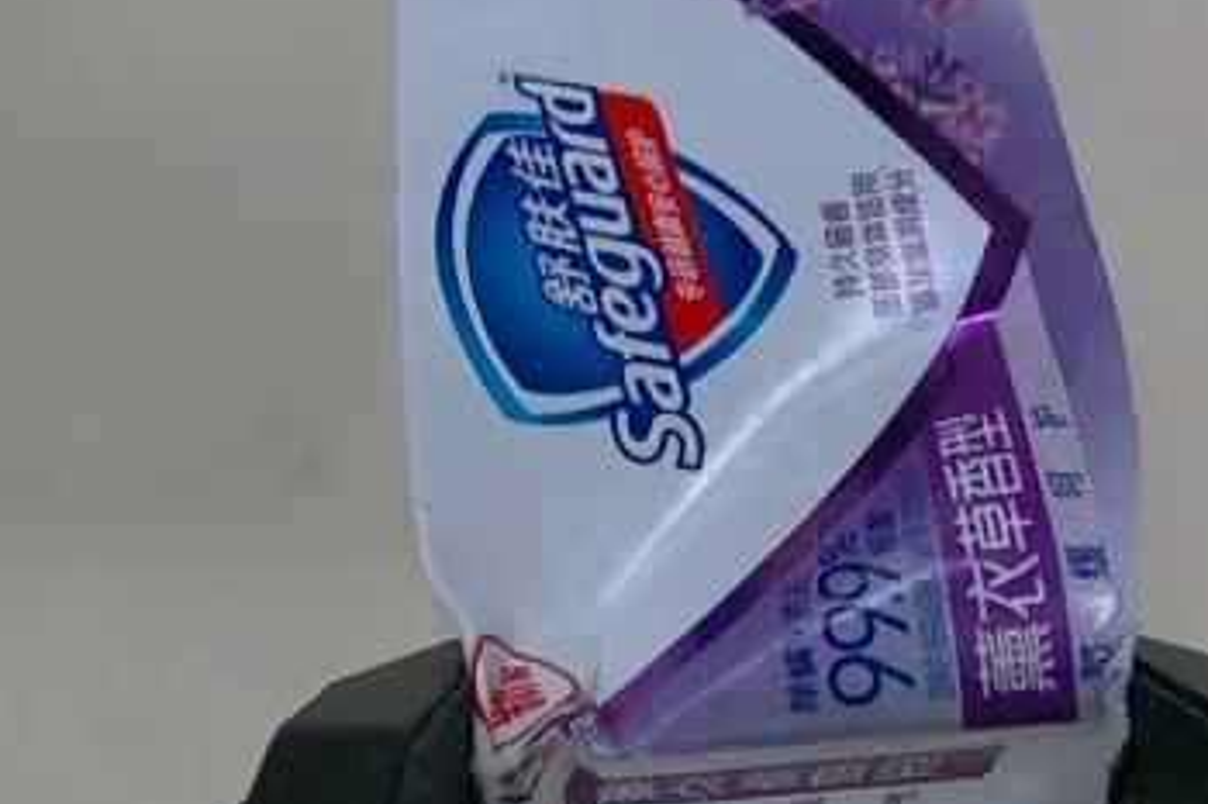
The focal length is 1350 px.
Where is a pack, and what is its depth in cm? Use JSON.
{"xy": [771, 415], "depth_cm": 9.0}
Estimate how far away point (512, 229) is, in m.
0.10
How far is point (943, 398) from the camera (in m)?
0.09
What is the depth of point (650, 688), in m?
0.08
